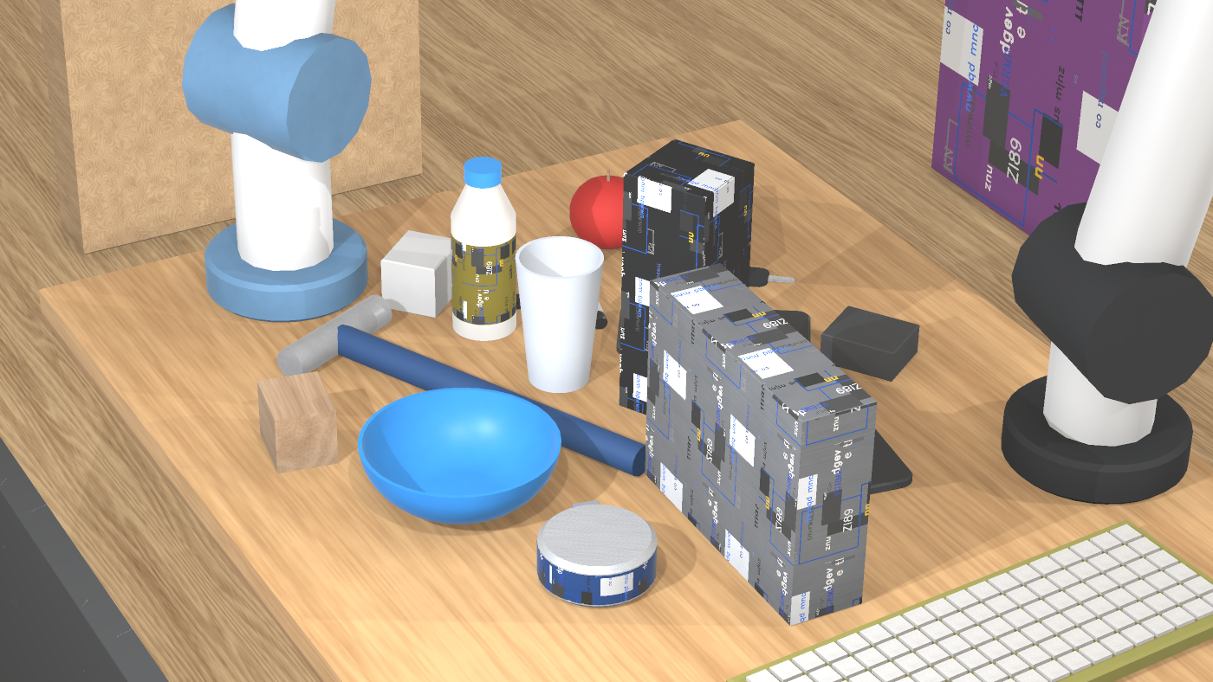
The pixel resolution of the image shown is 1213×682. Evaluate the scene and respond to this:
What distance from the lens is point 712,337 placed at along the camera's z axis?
1.907 metres

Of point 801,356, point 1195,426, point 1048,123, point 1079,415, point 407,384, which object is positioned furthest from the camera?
point 1048,123

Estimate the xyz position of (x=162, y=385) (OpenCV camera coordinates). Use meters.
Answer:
(-0.351, 0.035, 2.163)

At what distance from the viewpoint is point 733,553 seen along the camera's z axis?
76.97 inches

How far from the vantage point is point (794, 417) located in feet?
5.979

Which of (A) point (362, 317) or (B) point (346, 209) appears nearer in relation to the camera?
(A) point (362, 317)

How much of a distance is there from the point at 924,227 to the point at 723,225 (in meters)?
2.120

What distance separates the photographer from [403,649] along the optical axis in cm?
187.2

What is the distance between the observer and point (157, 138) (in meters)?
3.984

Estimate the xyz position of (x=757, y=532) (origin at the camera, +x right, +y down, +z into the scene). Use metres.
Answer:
(0.106, 0.134, 1.912)

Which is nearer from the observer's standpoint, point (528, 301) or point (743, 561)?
point (743, 561)

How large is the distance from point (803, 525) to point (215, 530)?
1.477 ft

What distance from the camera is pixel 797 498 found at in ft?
6.055

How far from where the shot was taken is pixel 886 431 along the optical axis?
2119mm

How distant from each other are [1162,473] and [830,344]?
0.982 feet

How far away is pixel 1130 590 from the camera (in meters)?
1.914

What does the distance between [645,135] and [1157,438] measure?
94.12 inches

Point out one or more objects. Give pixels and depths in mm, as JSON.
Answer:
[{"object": "box", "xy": [870, 343], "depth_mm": 2182}, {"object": "bottle", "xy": [483, 254], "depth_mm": 2188}]
